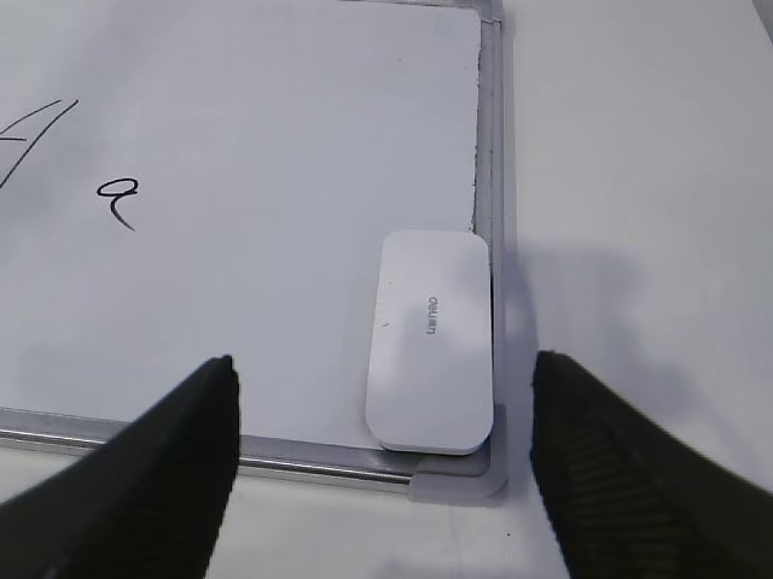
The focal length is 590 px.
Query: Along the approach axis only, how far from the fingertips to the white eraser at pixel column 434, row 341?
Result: I'd say 16.0 cm.
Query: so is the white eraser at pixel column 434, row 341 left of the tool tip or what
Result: No.
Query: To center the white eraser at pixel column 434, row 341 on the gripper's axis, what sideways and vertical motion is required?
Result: Move the gripper 2.9 cm right and 8.7 cm down.
